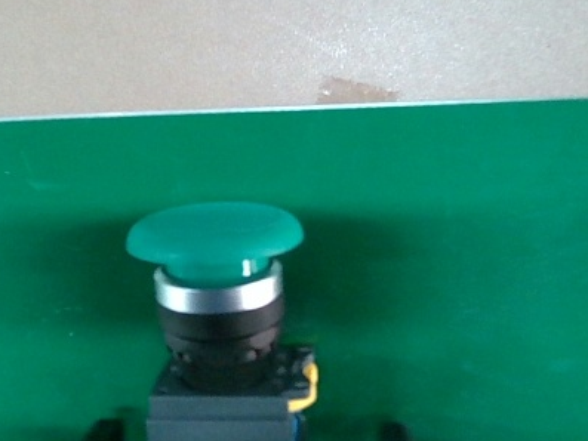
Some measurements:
> The button at column 215, row 237 is how far from the camera, in centimeters? Tell me briefly.
12.8 centimeters.
> Determine the distance from the button at column 215, row 237 to point column 292, row 215. Measure in centimeters. Tell me briefly.
About 2.3 centimeters apart.
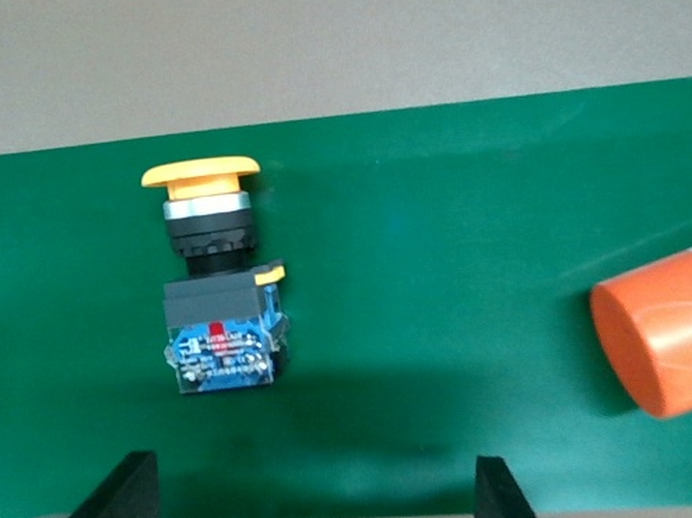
> The yellow-capped button at column 217, row 286 is how far from the camera, in centimeters? Tell me briefly.
18.0 centimeters.
> Determine the distance from point column 509, row 196 to the yellow-capped button at column 217, row 286. Measure in centimeters. Tell me briefly.
About 10.6 centimeters apart.
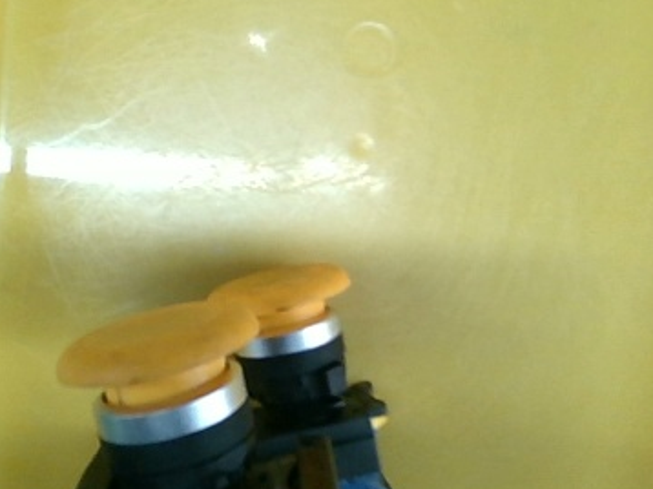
> Point column 13, row 484 is how far from the camera, in centimeters? Tell me briefly.
19.8 centimeters.
> Determine the distance from the yellow-orange button at column 146, row 347 to point column 159, row 117. Measure in centimeters. Tell me briefly.
About 9.3 centimeters apart.
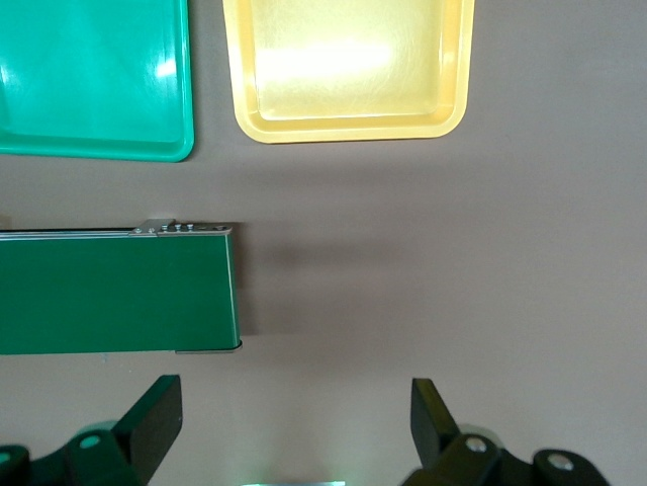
> The yellow tray at column 349, row 70 is how far from the camera, in centimeters? Tell me briefly.
45.4 centimeters.
> Determine the distance from the yellow tray at column 349, row 70 to point column 495, row 173. Measure in centimeters. Tell me briefly.
About 22.6 centimeters apart.
